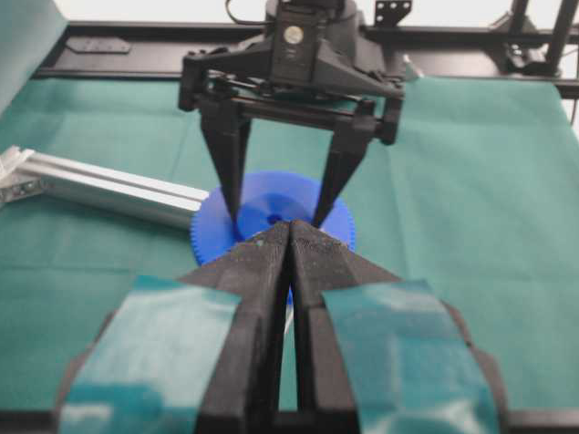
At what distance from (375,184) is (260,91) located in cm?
23.6

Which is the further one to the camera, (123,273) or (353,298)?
(123,273)

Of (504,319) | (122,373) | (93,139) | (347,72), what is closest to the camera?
(122,373)

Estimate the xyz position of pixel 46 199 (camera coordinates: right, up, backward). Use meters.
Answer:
(-0.221, 0.016, -0.522)

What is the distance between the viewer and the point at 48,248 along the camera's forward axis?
477 mm

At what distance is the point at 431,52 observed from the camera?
0.75m

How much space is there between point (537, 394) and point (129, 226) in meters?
0.34

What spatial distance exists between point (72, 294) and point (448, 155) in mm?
372

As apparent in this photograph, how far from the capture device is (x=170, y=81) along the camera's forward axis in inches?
26.73

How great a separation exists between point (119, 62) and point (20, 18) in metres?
0.12

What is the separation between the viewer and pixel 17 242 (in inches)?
18.92

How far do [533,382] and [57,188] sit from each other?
16.18 inches

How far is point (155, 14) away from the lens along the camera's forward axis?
0.84 meters

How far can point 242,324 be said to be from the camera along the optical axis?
0.205 feet

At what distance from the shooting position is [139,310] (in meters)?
0.06

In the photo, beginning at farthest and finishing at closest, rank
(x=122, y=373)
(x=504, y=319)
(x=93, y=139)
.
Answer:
(x=93, y=139)
(x=504, y=319)
(x=122, y=373)

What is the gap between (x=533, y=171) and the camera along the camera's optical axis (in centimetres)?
55.9

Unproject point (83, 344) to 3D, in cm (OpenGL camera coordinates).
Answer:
(-14.6, -9.0, -40.8)

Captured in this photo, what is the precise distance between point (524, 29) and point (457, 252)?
433 millimetres

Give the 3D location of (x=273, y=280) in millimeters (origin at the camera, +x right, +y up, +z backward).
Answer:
(-2, -9, -81)

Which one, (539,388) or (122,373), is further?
(539,388)

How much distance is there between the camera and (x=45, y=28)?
0.71m
